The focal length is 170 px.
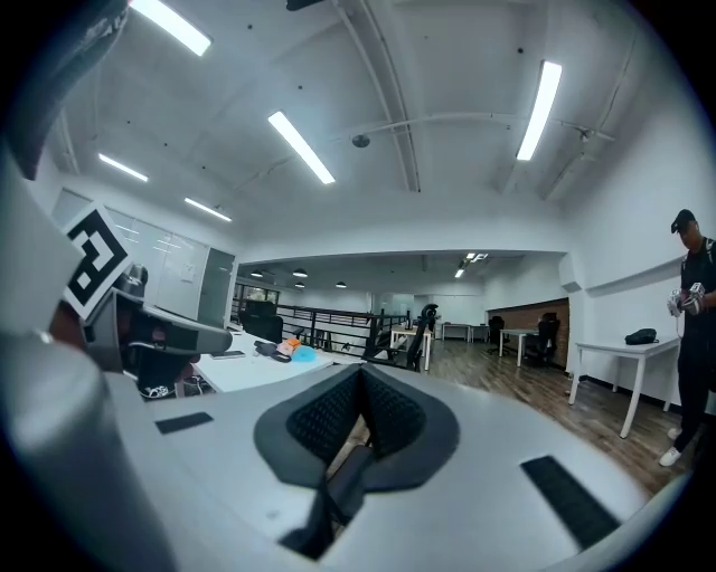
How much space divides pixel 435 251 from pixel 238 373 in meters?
3.20

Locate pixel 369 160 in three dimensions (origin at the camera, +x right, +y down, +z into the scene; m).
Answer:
(0.192, -2.330, 2.792)

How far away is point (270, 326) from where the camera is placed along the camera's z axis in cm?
166.2

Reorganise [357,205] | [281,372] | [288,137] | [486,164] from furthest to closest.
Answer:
[357,205] > [486,164] > [288,137] > [281,372]

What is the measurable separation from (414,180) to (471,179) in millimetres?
1154

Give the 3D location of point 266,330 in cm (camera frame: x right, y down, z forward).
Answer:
(-99.2, 50.3, 165.0)

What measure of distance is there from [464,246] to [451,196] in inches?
44.84

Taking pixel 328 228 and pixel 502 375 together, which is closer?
pixel 502 375

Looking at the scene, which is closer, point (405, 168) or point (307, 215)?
point (405, 168)

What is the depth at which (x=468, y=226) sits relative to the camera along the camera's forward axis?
9.002 feet

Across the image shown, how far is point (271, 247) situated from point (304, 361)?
15.821 ft

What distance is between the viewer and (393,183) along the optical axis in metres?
3.30

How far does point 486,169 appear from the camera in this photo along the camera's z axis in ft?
7.69

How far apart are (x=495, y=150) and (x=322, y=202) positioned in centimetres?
394.1

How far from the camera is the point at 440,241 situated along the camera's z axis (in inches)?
113.98

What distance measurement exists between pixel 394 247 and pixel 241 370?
10.109ft

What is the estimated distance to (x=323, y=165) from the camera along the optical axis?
6.879ft

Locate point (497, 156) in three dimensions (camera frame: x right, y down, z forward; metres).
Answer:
(2.359, -2.170, 2.012)

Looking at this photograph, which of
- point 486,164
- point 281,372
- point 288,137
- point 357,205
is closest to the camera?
point 281,372

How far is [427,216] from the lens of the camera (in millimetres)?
3093

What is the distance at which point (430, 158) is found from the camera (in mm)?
2413

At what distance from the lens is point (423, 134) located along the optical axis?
198.9cm

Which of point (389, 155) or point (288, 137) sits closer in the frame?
point (288, 137)
